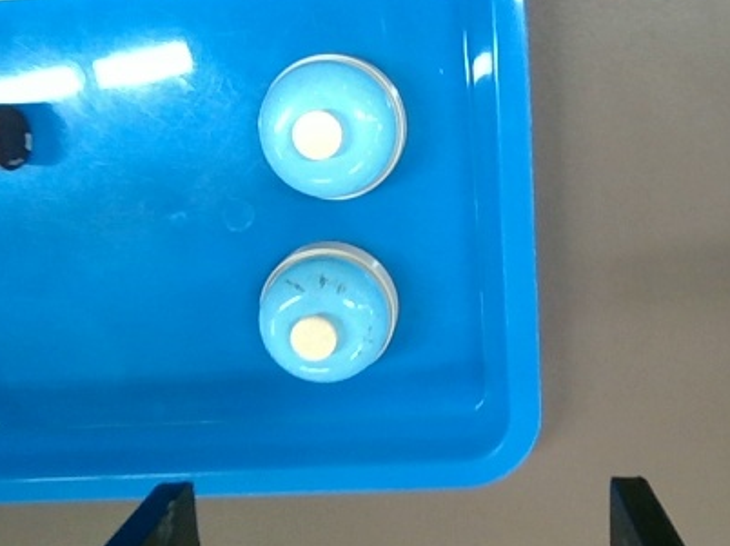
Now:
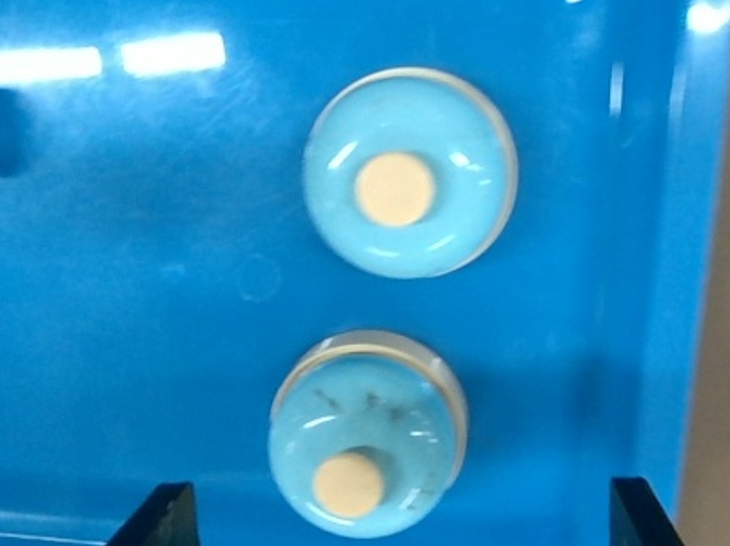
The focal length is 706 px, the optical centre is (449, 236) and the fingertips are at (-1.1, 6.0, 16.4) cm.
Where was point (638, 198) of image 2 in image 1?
[485, 123]
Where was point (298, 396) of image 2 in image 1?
[275, 287]
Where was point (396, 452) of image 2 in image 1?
[343, 314]
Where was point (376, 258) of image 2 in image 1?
[316, 185]
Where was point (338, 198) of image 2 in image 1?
[284, 147]
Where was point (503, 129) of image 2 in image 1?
[391, 89]
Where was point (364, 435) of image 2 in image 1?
[320, 305]
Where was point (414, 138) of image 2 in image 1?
[327, 101]
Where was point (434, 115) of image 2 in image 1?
[339, 84]
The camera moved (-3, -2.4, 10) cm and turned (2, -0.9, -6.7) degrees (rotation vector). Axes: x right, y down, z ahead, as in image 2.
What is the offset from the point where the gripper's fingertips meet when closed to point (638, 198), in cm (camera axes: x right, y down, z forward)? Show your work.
In image 1: (485, 123)
Lens distortion: small
Corrected for the turn = (485, 123) rotated by (-2, 0.9, 6.7) degrees = (507, 154)
Disparity in x = 507 − 638 = -131 px
Pixels from centre = 507 − 449 = 58 px
Depth = (focal length × move right − pixels from centre × move ahead) ÷ disparity = (706 × (-3) − 58 × 10) ÷ (-131) = (-2118 − 580) ÷ (-131) = -2698 ÷ (-131) = 20.6 cm
Right of the camera = (x − centre x) × depth ÷ focal length = (638 − 449) × 20.6 ÷ 706 = 5.5 cm
Down from the camera = (y − centre y) × depth ÷ focal length = (198 − 236) × 20.6 ÷ 706 = -1.1 cm
From the fingertips = (right, down, depth) − fingertips = (5.5, -1.1, 20.6) − (-1.1, 6.0, 16.4) = (6.6, -7.1, 4.2) cm
Would closing now pinch that exact spot? no
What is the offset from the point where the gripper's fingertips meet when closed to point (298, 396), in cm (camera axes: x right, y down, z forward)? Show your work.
In image 1: (275, 287)
Lens distortion: small
Corrected for the turn = (275, 287) rotated by (-2, 0.9, 6.7) degrees = (280, 292)
Disparity in y = 292 − 396 = -104 px
Pixels from centre = 292 − 236 = 56 px
Depth = (focal length × move down − pixels from centre × move ahead) ÷ disparity = (706 × (-2.4) − 56 × 10) ÷ (-104) = (-1694.4 − 560) ÷ (-104) = -2254.4 ÷ (-104) = 21.7 cm
Right of the camera = (x − centre x) × depth ÷ focal length = (298 − 449) × 21.7 ÷ 706 = -4.6 cm
Down from the camera = (y − centre y) × depth ÷ focal length = (396 − 236) × 21.7 ÷ 706 = 4.9 cm
From the fingertips = (right, down, depth) − fingertips = (-4.6, 4.9, 21.7) − (-1.1, 6.0, 16.4) = (-3.5, -1.1, 5.3) cm
Would closing now pinch that exact spot? no
